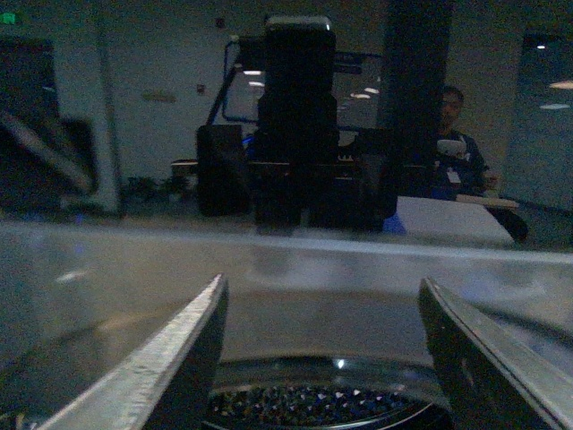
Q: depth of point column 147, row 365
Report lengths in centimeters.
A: Roughly 6.5 centimeters.
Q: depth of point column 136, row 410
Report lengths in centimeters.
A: Roughly 5.7 centimeters.
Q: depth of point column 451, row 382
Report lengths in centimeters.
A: Roughly 8.2 centimeters.
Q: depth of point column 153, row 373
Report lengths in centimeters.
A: Roughly 6.3 centimeters.
